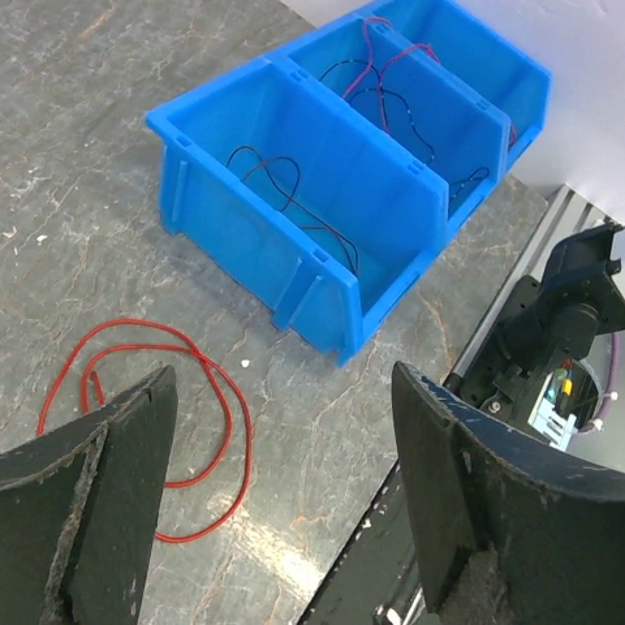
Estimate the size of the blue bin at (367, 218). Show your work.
Actual size ≈ 24.7 cm
Edge pixels: (172, 100), (405, 289)
Size in the image = sqrt((405 - 172)^2 + (289 - 100)^2) = 300 px
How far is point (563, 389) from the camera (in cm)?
51.9
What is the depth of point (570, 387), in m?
0.524
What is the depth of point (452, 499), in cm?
9.5
